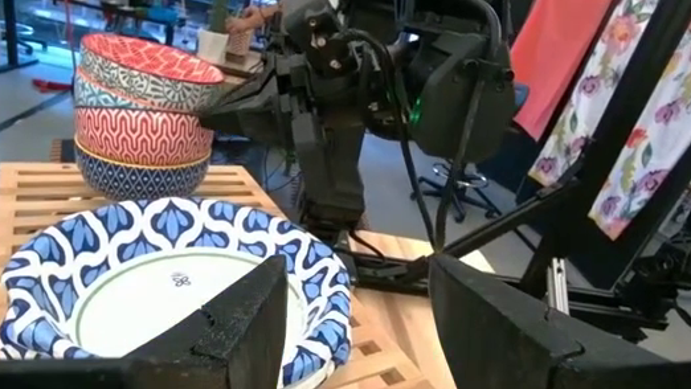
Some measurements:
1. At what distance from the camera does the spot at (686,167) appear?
Roughly 250 centimetres
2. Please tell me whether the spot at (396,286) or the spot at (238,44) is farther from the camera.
The spot at (238,44)
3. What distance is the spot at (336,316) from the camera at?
Roughly 23 centimetres
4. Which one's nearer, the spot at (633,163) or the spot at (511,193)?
The spot at (633,163)
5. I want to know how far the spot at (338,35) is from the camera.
Roughly 30 centimetres
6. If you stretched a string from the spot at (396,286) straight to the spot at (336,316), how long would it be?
Roughly 48 centimetres
